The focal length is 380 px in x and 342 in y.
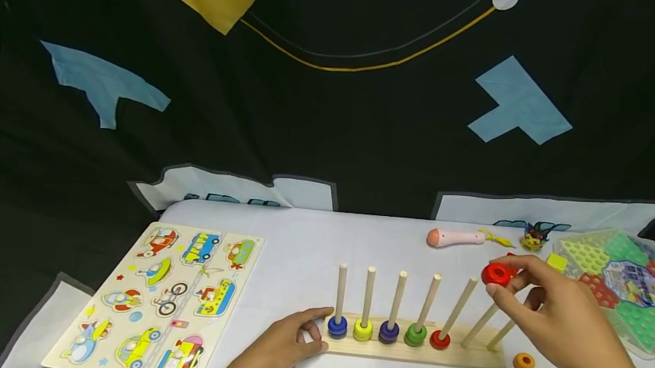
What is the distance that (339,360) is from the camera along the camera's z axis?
519 millimetres

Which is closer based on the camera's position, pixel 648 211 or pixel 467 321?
pixel 467 321

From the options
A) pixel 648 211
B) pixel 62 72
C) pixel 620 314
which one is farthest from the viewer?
pixel 648 211

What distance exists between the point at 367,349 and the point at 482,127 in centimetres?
40.3

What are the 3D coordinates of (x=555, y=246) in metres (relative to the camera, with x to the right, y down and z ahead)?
(0.435, 0.133, 0.672)

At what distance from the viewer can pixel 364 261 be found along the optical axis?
683mm

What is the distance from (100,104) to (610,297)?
2.757ft

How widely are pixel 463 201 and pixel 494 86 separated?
0.297m

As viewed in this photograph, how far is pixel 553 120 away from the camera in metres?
0.504

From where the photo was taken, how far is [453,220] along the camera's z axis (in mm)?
748

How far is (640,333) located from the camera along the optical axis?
0.531 m

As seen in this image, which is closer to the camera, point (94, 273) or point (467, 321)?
point (467, 321)

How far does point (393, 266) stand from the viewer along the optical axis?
26.84 inches

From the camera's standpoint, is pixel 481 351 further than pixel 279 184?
No

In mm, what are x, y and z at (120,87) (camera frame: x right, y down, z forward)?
(-282, -147, 560)

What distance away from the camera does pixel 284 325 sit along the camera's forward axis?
50.7cm

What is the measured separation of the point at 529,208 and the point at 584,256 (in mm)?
137

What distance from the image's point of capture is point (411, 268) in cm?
68.2

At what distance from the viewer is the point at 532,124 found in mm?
516

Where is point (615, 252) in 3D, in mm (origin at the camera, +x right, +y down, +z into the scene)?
(543, 143, 652)

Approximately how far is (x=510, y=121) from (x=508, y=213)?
0.900 feet

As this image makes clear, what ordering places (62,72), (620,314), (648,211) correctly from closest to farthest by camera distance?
(62,72), (620,314), (648,211)

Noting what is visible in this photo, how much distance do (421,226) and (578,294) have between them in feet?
1.386
